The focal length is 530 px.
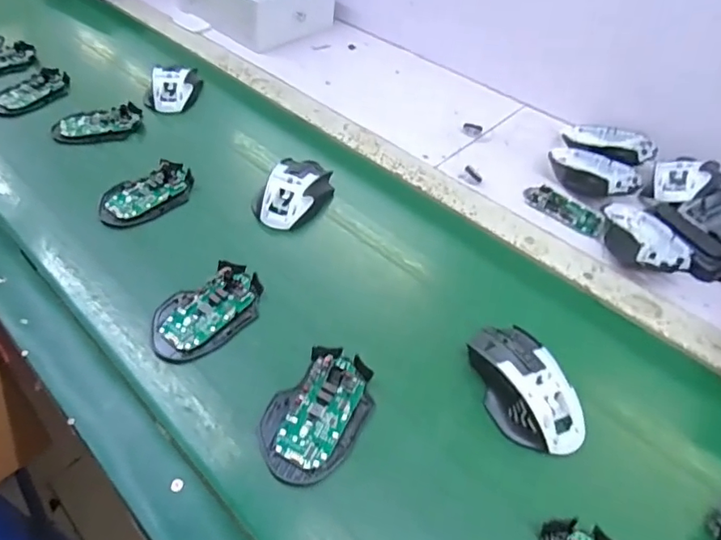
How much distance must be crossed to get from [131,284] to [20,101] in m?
0.391

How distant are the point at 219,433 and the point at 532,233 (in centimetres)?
41.3

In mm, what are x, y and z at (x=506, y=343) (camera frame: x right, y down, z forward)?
(129, 64, 492)

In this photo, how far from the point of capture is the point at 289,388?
464 mm

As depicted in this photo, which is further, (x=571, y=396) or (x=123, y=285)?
(x=123, y=285)

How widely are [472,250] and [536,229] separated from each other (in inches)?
3.66

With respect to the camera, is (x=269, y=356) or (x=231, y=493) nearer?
(x=231, y=493)

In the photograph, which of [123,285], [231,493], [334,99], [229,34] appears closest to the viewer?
[231,493]

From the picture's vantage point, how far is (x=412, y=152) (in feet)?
2.350

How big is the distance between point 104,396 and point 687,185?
673 millimetres

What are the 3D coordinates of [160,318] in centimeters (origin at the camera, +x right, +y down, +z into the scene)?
(-18.9, 4.5, 48.4)

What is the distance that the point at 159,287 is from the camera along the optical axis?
20.41 inches

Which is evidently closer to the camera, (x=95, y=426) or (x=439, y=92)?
(x=95, y=426)

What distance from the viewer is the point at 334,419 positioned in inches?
17.36

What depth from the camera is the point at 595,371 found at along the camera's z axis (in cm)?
53.9

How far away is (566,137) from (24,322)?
0.693 metres

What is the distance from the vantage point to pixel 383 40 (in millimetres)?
927

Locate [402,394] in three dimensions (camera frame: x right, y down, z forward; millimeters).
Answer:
(34, 105, 466)

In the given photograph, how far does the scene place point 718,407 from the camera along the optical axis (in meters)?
0.519

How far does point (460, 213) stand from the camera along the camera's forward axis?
64.4cm

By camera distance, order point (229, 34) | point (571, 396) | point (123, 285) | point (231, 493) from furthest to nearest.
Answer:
point (229, 34) > point (123, 285) > point (571, 396) > point (231, 493)

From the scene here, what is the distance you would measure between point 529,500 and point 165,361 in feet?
1.040

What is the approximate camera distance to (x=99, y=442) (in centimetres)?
40.6
